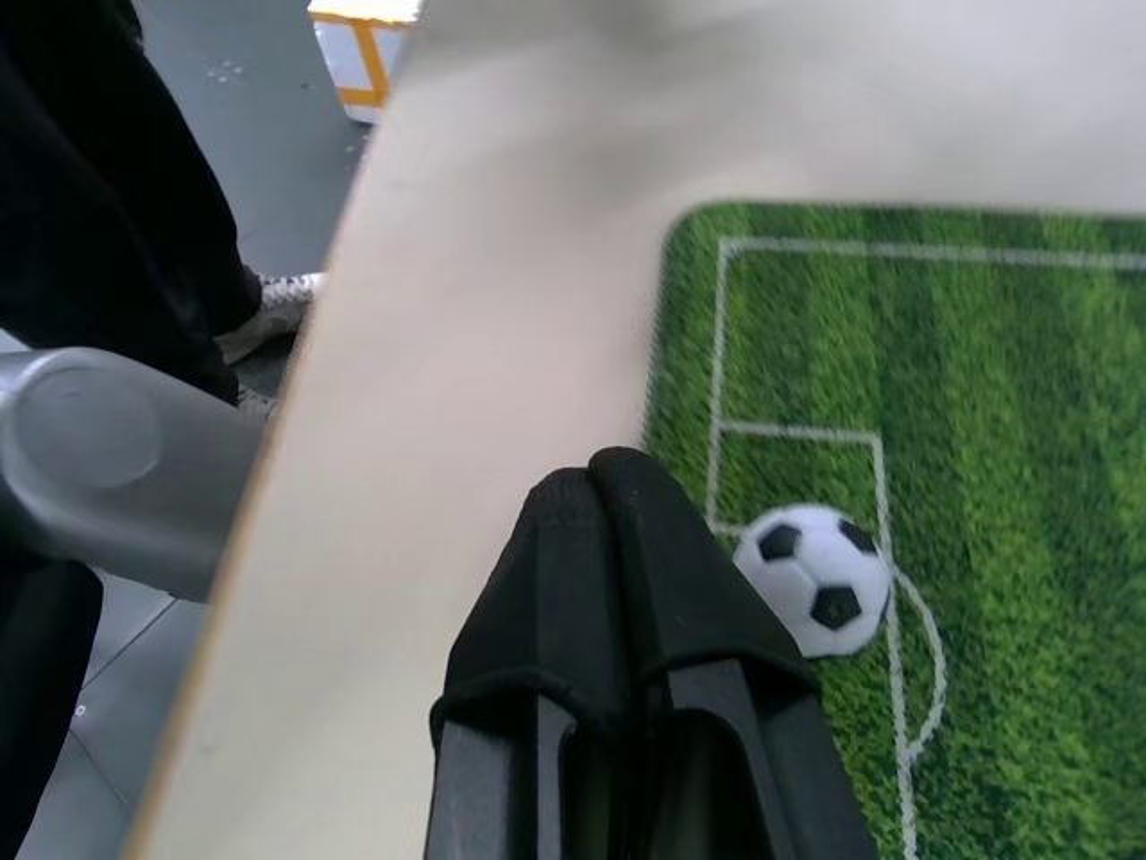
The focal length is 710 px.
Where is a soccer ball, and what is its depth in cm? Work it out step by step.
Location: (817, 568)
Edge pixels: (774, 511), (869, 639)
Size in pixels = √((869 - 774)² + (639 - 511)²) = 159 px
Real size ≈ 2.4 cm
Distance = focal length · real size / size in pixels = 710 · 2.4 / 159 = 10.7 cm
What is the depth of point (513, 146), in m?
0.181
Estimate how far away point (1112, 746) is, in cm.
10.7
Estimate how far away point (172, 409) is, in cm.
33.2
